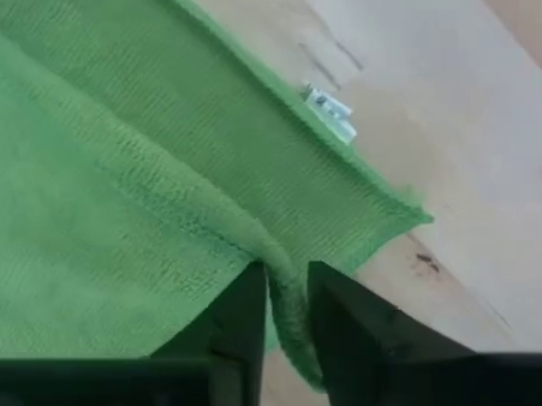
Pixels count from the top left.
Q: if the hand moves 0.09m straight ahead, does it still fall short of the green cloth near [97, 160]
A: no
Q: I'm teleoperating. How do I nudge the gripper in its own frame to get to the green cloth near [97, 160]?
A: 0.065m left, then 0.022m up, then 0.042m forward
